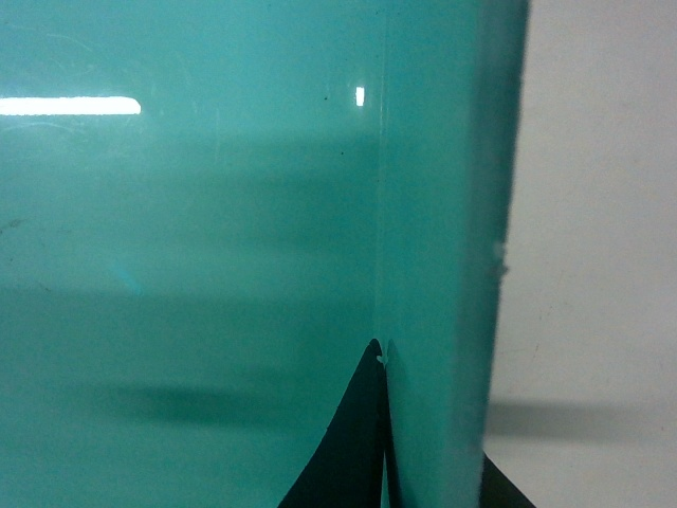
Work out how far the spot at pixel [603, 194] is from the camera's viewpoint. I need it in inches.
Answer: About 4.9 in.
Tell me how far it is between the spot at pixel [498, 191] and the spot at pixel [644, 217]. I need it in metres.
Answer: ~0.049 m
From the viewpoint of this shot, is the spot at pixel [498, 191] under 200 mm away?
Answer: yes
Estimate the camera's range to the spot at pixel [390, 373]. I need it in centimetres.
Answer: Approximately 8.7 cm.
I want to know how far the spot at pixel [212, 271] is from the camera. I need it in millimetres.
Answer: Depth: 145 mm.
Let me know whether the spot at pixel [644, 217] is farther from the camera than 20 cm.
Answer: no
